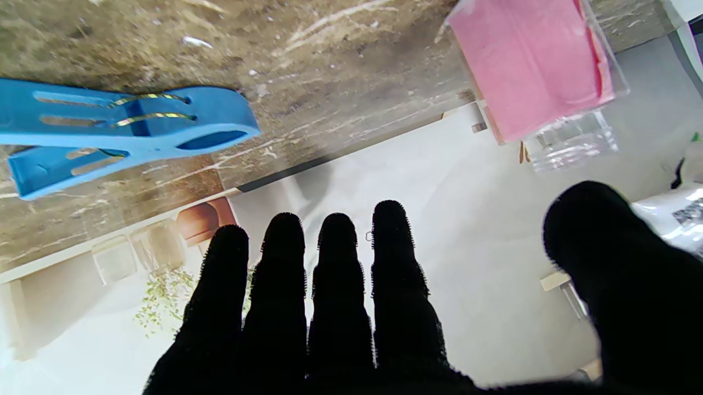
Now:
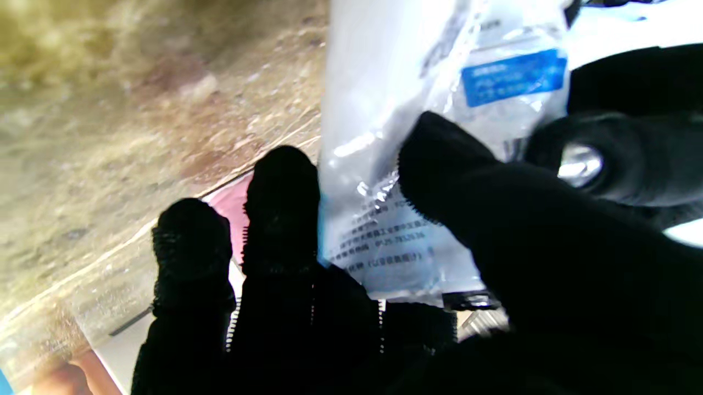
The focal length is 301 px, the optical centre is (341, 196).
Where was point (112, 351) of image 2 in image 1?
[240, 204]
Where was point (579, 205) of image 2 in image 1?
on the gripper
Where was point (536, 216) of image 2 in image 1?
on the gripper
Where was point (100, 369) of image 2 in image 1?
[229, 215]
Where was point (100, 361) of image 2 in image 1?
[230, 208]
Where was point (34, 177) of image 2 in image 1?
out of view
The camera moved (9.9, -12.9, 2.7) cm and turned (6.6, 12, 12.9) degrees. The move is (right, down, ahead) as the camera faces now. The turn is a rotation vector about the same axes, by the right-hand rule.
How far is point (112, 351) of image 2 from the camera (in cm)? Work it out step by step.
Match in image 1: (240, 204)
Lens distortion: small
Corrected for the turn = (240, 204) rotated by (-6.6, -12, -12.9) degrees = (171, 274)
Shift in y = 274 - 351 = -77 px
Pixels from centre = 274 - 196 = 78 px
Depth = (focal length * move down - pixels from centre * move ahead) / shift = (301 * (-12.9) - 78 * 2.7) / (-77) = (-3882.9 - 210.6) / (-77) = -4093.5 / (-77) = 53.2 cm
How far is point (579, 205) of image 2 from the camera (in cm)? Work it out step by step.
Match in image 1: it moves with the camera, so can't triangulate
Estimated depth ~ 5.3 cm
